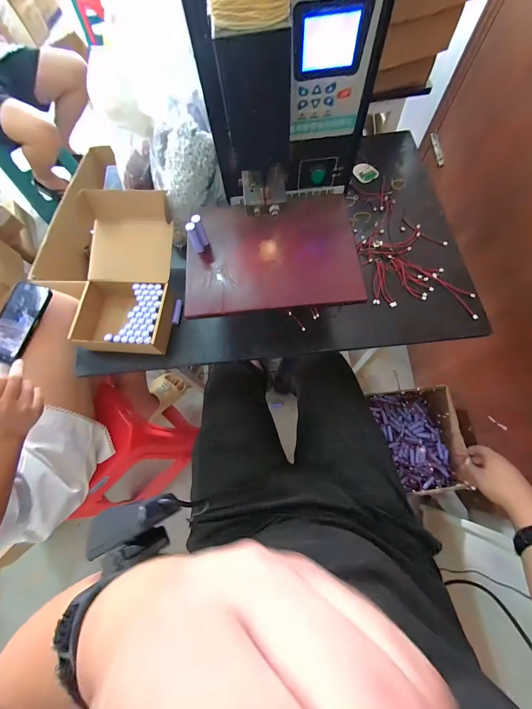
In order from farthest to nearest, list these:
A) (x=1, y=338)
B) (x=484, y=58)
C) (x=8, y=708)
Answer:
(x=484, y=58) → (x=8, y=708) → (x=1, y=338)

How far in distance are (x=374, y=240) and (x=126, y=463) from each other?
84.4 centimetres

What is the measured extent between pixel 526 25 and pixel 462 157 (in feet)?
0.82

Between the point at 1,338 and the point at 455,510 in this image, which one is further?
the point at 455,510

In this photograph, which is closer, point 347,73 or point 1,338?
point 347,73

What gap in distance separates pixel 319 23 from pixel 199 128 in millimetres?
203

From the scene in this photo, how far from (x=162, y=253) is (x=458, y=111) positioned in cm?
98.3

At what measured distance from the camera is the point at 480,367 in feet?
2.52

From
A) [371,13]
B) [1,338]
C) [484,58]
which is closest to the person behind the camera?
[371,13]

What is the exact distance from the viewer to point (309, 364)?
2.015 ft

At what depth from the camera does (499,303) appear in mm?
689

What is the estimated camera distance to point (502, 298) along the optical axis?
0.68 m

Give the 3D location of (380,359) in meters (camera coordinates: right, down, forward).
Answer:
(0.490, 0.020, 1.133)

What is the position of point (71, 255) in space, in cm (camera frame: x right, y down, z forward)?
(-76.5, -38.7, 104.1)

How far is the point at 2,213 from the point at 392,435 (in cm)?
200.9

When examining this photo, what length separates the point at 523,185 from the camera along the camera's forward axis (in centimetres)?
61.4

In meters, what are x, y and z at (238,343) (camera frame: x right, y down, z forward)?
(-0.062, -0.025, 0.589)

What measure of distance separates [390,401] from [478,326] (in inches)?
19.28

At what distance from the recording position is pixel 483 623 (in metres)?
0.65

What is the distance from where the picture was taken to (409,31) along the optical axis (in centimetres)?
54.2

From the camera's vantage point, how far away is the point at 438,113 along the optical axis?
891mm

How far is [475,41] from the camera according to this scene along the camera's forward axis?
2.399 ft

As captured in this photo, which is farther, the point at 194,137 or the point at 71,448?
the point at 71,448
